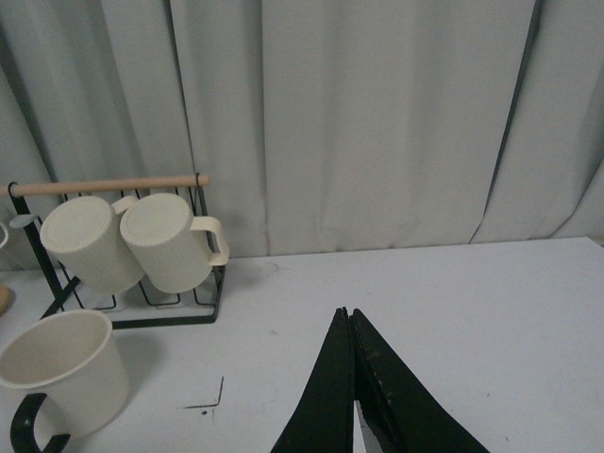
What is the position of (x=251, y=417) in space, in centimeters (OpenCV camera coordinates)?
(-5.0, 18.2, 36.5)

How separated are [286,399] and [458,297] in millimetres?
278

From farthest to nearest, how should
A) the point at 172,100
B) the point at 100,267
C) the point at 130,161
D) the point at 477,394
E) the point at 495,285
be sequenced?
the point at 495,285, the point at 130,161, the point at 172,100, the point at 100,267, the point at 477,394

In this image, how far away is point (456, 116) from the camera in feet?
1.585

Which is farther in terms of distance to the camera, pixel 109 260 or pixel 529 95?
pixel 529 95

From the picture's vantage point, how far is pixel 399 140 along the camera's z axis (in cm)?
50.1

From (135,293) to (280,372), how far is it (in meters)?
0.250

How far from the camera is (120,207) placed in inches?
16.31

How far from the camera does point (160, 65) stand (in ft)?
1.389

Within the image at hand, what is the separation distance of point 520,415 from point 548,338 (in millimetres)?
130

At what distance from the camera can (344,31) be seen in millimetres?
423

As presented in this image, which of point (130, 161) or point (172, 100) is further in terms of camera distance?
point (130, 161)

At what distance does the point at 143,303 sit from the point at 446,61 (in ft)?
1.635

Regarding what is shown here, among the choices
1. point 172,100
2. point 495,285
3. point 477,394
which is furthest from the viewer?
point 495,285

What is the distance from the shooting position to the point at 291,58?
0.430 m

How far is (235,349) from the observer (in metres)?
0.443

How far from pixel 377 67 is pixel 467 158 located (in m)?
0.182

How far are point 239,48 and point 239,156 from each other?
13.1 centimetres

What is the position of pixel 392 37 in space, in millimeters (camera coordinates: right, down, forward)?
(104, -224, 431)

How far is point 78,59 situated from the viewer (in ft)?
1.370

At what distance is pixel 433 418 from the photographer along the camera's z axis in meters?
0.063

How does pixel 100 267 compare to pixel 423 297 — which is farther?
pixel 423 297

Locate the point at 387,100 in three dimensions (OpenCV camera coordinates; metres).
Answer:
(0.107, -0.164, 0.470)
